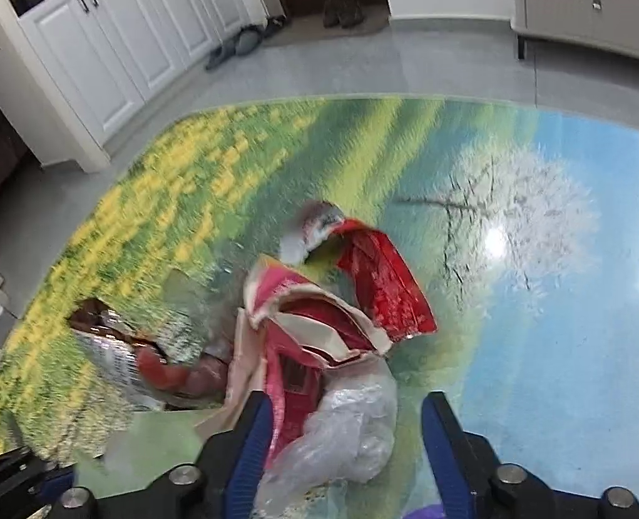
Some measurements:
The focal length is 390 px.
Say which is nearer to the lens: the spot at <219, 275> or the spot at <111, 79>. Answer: The spot at <219, 275>
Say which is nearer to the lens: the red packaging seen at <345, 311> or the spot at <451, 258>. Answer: The red packaging seen at <345, 311>
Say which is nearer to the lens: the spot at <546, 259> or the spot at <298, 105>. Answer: The spot at <546, 259>
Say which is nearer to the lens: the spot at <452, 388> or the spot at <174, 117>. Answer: The spot at <452, 388>
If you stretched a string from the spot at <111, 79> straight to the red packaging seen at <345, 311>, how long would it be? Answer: Approximately 2.033 m
